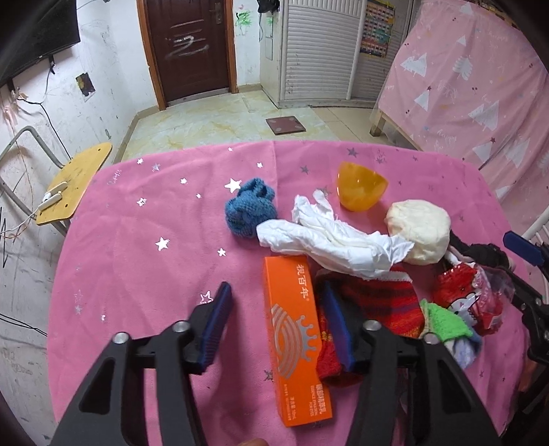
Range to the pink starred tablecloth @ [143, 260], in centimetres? 13.4 cm
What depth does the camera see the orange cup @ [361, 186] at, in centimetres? 14.4 cm
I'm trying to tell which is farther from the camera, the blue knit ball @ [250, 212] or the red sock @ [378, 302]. the blue knit ball
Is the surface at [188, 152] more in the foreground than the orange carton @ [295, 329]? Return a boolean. false
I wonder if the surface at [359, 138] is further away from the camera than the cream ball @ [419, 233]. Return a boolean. true
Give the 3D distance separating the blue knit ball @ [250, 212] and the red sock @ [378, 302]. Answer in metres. 0.095 m
